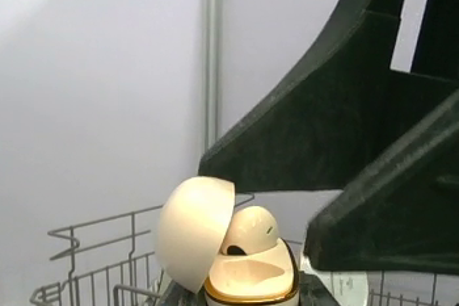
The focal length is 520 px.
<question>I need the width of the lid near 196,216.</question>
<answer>15 millimeters</answer>
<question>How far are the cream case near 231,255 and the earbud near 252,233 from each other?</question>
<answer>7 millimeters</answer>
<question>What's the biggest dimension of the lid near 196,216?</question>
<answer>24 millimeters</answer>
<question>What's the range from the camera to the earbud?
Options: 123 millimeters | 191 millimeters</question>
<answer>123 millimeters</answer>
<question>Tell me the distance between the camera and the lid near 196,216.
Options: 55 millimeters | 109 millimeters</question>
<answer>109 millimeters</answer>
